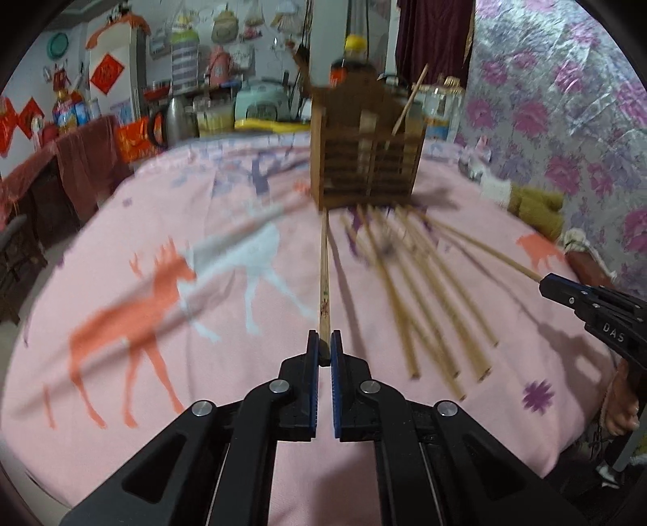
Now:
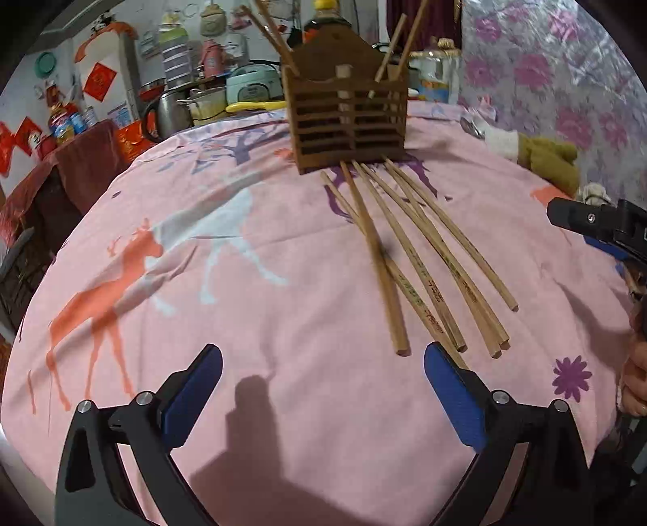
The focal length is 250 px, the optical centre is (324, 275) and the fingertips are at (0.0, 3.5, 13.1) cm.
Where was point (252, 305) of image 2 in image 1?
[296, 338]
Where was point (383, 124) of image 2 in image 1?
[396, 175]
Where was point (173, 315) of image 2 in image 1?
[220, 343]
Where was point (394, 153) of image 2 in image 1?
[403, 200]
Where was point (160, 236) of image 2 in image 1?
[193, 261]
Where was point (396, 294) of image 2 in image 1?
[408, 332]
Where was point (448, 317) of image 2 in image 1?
[447, 351]
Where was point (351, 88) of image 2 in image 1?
[373, 140]
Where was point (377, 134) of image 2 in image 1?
[390, 183]
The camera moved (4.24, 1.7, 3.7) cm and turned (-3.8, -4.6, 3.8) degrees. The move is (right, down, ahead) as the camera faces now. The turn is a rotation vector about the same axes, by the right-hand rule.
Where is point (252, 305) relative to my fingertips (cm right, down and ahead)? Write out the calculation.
In image 1: (296, 338)
Lens distortion: small
Without the rotation = (296, 338) rotated by (3.8, 4.6, -3.8) degrees = (320, 321)
Disparity in x = 320 - 252 = 68 px
Pixels from centre = 320 - 324 = -4 px
Depth = (focal length * move right - pixels from centre * move ahead) / disparity = (250 * 4.24 - (-4) * 3.7) / 68 = (1060 - (-14.8)) / 68 = 1074.8 / 68 = 15.8 cm
Right of the camera ~ -4.7 cm
Down from the camera ~ 2.0 cm
Offset = (right, down, depth) - fingertips = (-4.7, 2.0, 15.8) - (0.0, 3.5, 13.1) = (-4.7, -1.5, 2.7) cm
Is that point where the fingertips would close? no
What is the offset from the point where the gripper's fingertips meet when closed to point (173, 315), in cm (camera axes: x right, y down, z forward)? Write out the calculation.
In image 1: (220, 343)
Lens distortion: too large to triangulate
Estimated depth ~ 15.1 cm
Right of the camera ~ -10.7 cm
Down from the camera ~ 2.8 cm
Offset = (right, down, depth) - fingertips = (-10.7, 2.8, 15.1) - (0.0, 3.5, 13.1) = (-10.7, -0.7, 2.0) cm
Is that point where the fingertips would close? no
